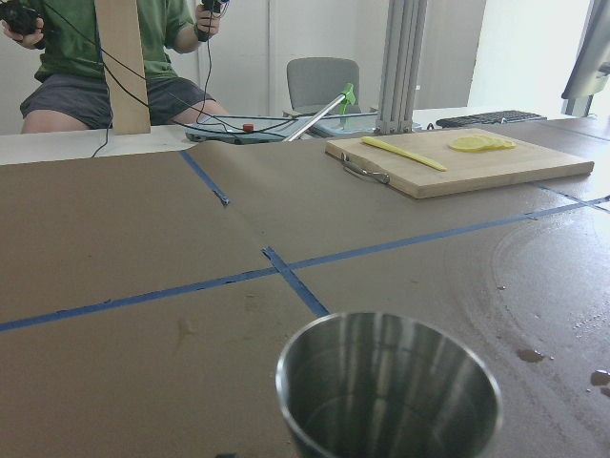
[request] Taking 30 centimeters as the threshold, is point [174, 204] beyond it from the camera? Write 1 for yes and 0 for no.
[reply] 1
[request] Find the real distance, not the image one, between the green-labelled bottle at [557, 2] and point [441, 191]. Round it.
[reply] green-labelled bottle not visible
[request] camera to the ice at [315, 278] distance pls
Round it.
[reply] not visible
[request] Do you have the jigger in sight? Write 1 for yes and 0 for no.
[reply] 1
